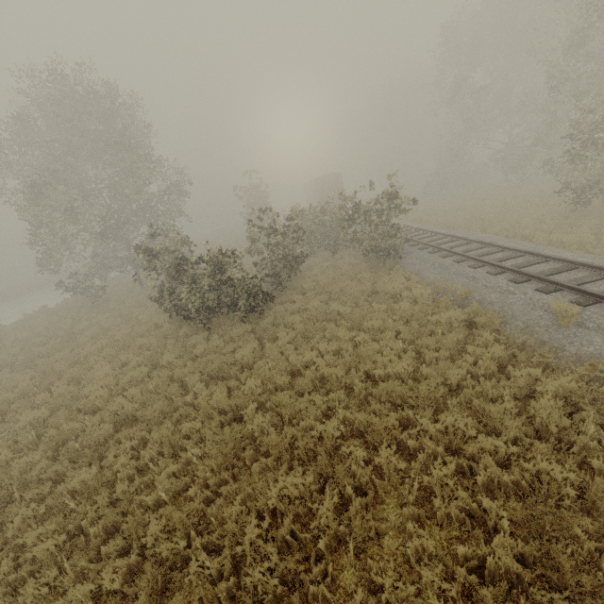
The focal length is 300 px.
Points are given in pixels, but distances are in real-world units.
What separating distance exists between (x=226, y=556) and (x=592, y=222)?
1905cm

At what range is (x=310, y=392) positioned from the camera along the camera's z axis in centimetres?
795

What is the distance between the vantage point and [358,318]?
33.8ft

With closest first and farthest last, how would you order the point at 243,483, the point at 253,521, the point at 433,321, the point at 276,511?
the point at 253,521
the point at 276,511
the point at 243,483
the point at 433,321

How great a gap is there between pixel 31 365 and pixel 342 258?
1685cm

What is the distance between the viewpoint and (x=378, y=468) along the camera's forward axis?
5133 mm

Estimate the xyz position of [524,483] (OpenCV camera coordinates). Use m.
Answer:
(3.28, 2.68, 4.46)

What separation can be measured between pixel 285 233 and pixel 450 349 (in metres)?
8.63

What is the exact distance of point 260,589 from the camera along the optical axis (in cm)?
376

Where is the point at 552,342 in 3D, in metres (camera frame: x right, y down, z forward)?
(5.68, 0.91, 6.85)

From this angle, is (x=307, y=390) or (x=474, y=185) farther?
(x=474, y=185)

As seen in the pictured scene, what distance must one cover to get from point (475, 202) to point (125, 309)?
1109 inches

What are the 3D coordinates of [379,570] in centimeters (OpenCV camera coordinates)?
(105, 361, 406)

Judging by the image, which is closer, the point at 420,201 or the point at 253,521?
the point at 253,521

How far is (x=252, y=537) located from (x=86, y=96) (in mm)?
22160

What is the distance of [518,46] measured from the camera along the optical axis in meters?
25.8

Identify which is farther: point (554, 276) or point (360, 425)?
point (554, 276)

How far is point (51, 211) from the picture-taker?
59.8ft

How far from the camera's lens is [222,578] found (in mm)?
4430

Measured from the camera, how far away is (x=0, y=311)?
111 feet

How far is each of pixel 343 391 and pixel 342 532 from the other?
329cm

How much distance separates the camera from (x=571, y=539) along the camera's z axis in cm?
394

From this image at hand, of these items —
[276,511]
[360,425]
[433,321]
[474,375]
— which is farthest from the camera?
[433,321]
